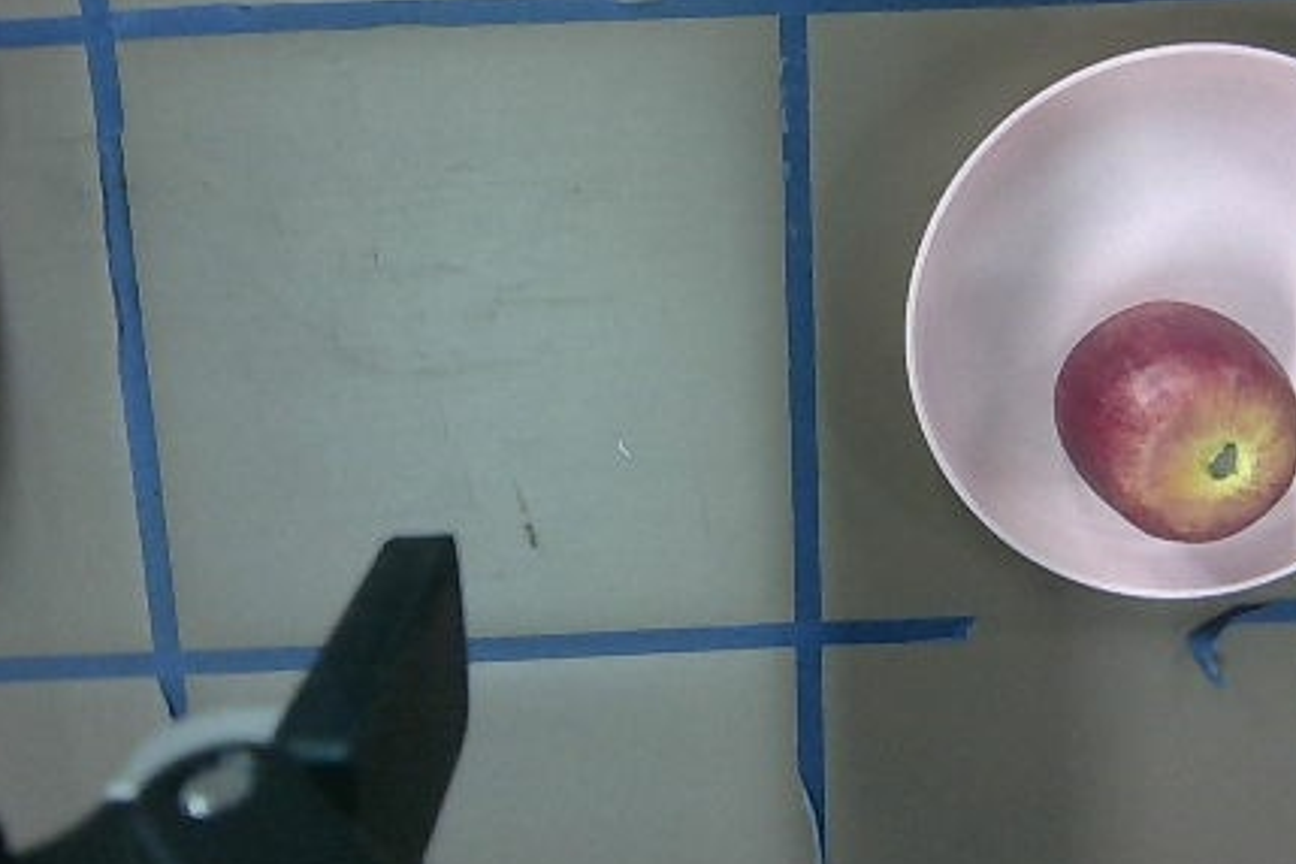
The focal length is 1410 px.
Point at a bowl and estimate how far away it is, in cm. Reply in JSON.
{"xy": [1225, 176], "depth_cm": 50.2}
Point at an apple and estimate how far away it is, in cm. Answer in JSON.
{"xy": [1176, 418], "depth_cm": 44.6}
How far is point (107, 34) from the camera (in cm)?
48.5
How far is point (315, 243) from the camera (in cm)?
50.1
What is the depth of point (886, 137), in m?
0.501
